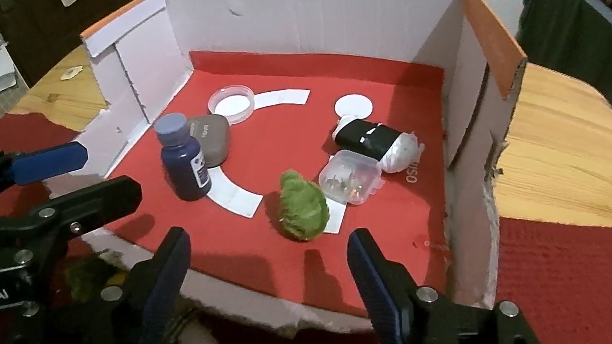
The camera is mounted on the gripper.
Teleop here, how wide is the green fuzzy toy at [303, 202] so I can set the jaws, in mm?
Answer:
The real width of the green fuzzy toy at [303, 202] is roughly 25 millimeters.
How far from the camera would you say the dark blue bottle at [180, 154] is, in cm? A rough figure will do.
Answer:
The camera is separated from the dark blue bottle at [180, 154] by 18 centimeters.
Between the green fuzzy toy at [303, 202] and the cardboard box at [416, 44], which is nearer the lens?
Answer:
Measured from the camera, the closer of the cardboard box at [416, 44] and the green fuzzy toy at [303, 202] is the green fuzzy toy.
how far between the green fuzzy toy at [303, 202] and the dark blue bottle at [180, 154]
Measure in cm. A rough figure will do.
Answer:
Between the green fuzzy toy at [303, 202] and the dark blue bottle at [180, 154], the distance is 8 centimeters.
